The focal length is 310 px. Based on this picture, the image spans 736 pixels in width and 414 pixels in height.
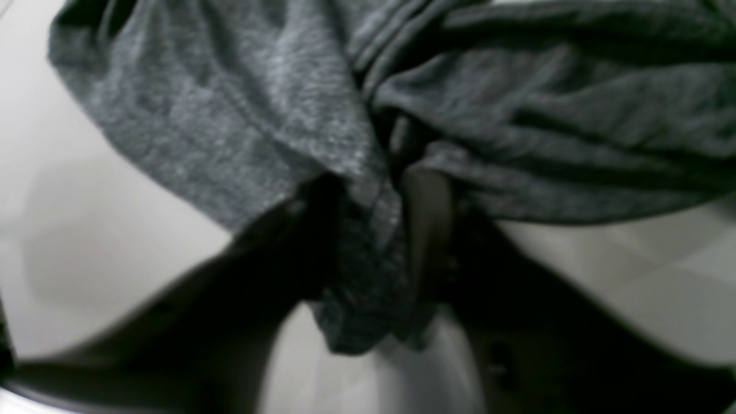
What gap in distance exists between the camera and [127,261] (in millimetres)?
163

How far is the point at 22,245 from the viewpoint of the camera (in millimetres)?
208

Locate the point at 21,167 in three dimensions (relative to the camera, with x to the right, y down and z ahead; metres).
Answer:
(-0.236, -0.029, 0.204)

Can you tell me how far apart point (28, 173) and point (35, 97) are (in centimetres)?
5.0

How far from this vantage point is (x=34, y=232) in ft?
0.66

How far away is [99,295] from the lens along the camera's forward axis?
174mm

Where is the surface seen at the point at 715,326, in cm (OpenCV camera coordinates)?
(9.5, 3.2, 8.5)

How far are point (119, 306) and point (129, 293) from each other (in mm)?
12

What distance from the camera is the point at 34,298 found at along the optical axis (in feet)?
0.67

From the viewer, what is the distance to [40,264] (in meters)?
0.20

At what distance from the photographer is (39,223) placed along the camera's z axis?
19.7 centimetres

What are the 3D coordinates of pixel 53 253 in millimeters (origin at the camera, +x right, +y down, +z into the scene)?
(-201, 27, 192)

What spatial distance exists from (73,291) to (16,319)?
0.09 m

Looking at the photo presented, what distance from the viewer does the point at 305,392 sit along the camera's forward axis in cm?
12.3

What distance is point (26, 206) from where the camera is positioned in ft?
0.67

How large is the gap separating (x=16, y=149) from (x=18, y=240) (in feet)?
0.20

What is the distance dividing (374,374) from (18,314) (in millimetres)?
273
